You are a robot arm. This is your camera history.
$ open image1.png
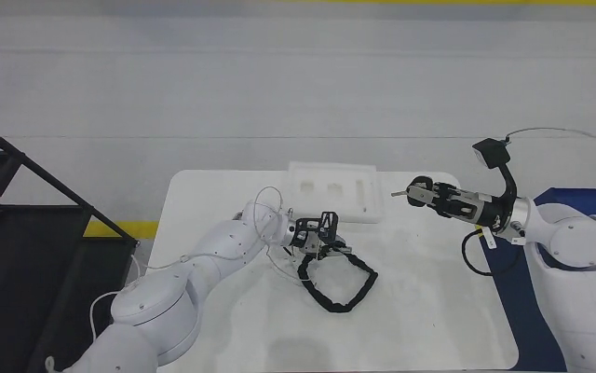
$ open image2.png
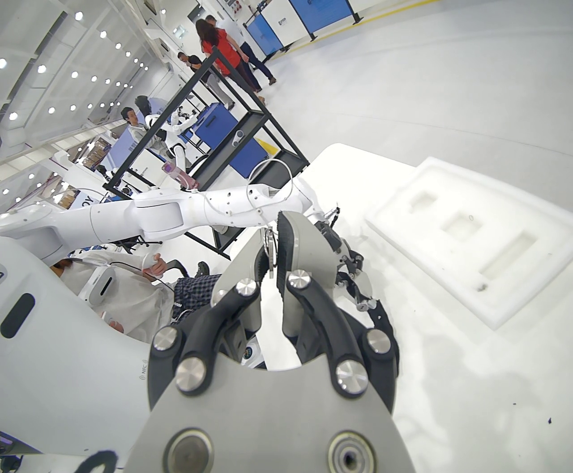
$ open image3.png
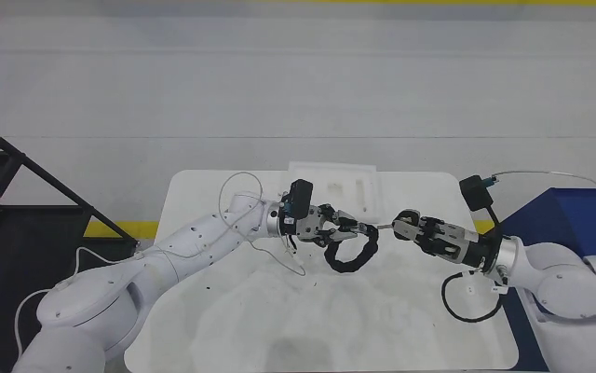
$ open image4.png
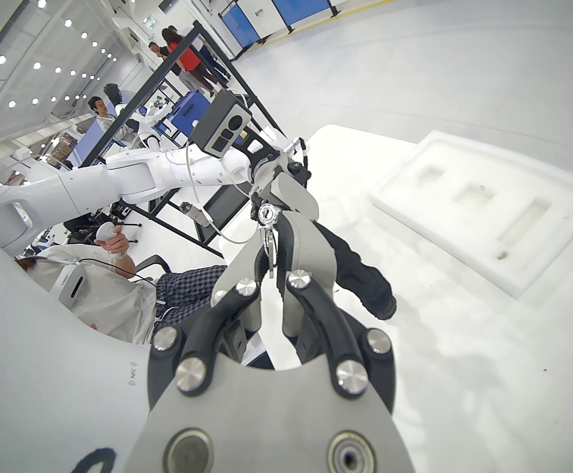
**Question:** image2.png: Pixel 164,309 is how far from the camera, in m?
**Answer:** 0.89m

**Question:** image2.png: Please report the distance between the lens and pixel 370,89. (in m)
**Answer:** 1.88m

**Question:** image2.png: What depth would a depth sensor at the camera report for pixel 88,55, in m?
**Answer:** 3.89m

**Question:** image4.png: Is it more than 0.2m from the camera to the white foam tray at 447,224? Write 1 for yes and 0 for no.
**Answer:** 1

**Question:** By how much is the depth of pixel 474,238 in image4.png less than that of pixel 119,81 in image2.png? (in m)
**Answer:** 4.65m

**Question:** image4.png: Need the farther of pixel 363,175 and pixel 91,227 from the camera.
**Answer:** Pixel 91,227

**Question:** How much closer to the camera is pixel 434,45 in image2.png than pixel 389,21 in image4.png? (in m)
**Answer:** 0.42m

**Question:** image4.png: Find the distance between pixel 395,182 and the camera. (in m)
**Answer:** 0.46m

